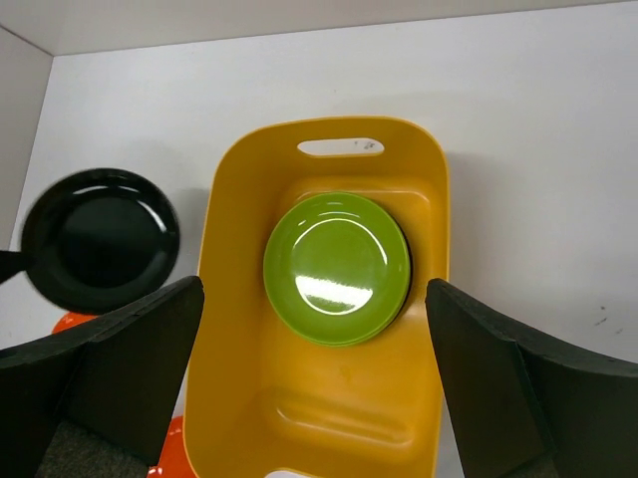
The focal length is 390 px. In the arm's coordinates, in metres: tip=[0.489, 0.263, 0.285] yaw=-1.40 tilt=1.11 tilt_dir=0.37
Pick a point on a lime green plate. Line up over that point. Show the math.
Lime green plate: pixel (335, 258)
Going straight down, the gripper lands at: (421, 305)
Offset right in the image ≈ -0.079 m
Offset up in the image ≈ 0.047 m
Image right, in the arm's axes = (cos(yaw), sin(yaw)) = (cos(-1.40), sin(-1.40)) = (0.170, -0.985)
Image up, in the arm's axes = (-sin(yaw), cos(yaw)) = (0.985, 0.170)
Move = offset right * image right + offset up * image up = -0.079 * (0.170, -0.985) + 0.047 * (0.985, 0.170) = (0.033, 0.086) m
Target = tip + move = (0.489, 0.263) + (0.033, 0.086) = (0.522, 0.349) m
Distance to move = sqrt(0.033^2 + 0.086^2) = 0.092 m
Lined up before moving (within 0.02 m)? 0.092 >= 0.02, so no
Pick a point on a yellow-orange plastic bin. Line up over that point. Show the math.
Yellow-orange plastic bin: pixel (277, 400)
Going straight down, the gripper lands at: (421, 305)
Offset right in the image ≈ -0.155 m
Offset up in the image ≈ -0.099 m
Image right, in the arm's axes = (cos(yaw), sin(yaw)) = (cos(-1.40), sin(-1.40)) = (0.170, -0.985)
Image up, in the arm's axes = (-sin(yaw), cos(yaw)) = (0.985, 0.170)
Move = offset right * image right + offset up * image up = -0.155 * (0.170, -0.985) + (-0.099) * (0.985, 0.170) = (-0.124, 0.136) m
Target = tip + move = (0.489, 0.263) + (-0.124, 0.136) = (0.365, 0.399) m
Distance to move = sqrt((-0.124)^2 + 0.136^2) = 0.184 m
Lined up before moving (within 0.02 m)? 0.184 >= 0.02, so no
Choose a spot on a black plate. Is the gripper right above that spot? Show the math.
Black plate: pixel (101, 234)
Going straight down, the gripper lands at: (421, 305)
Offset right in the image ≈ -0.302 m
Offset up in the image ≈ 0.071 m
Image right, in the arm's axes = (cos(yaw), sin(yaw)) = (cos(-1.40), sin(-1.40)) = (0.170, -0.985)
Image up, in the arm's axes = (-sin(yaw), cos(yaw)) = (0.985, 0.170)
Move = offset right * image right + offset up * image up = -0.302 * (0.170, -0.985) + 0.071 * (0.985, 0.170) = (0.019, 0.310) m
Target = tip + move = (0.489, 0.263) + (0.019, 0.310) = (0.508, 0.573) m
Distance to move = sqrt(0.019^2 + 0.310^2) = 0.311 m
Lined up (within 0.02 m)? 0.311 >= 0.02, so no
